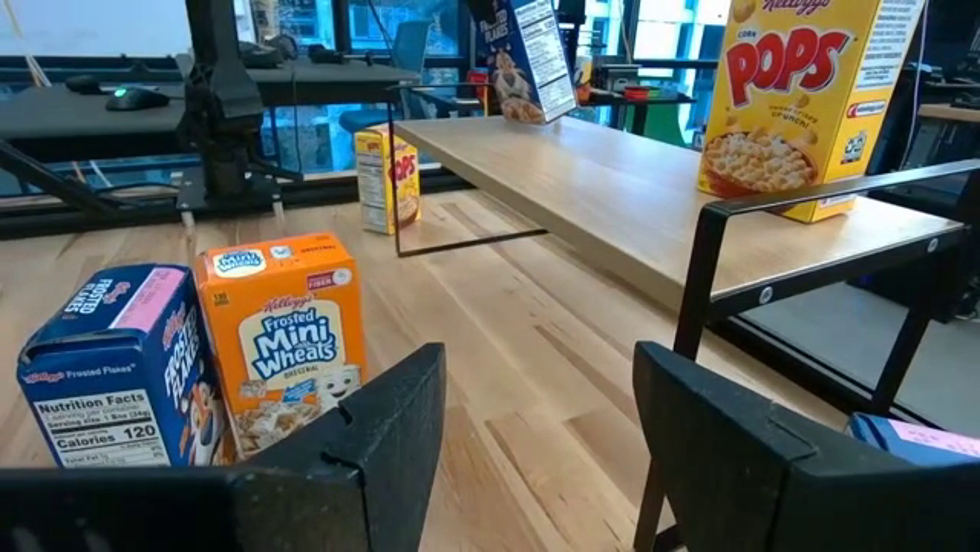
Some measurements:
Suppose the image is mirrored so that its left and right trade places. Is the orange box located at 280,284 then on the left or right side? right
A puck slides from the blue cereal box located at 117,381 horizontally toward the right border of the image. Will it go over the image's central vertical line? yes
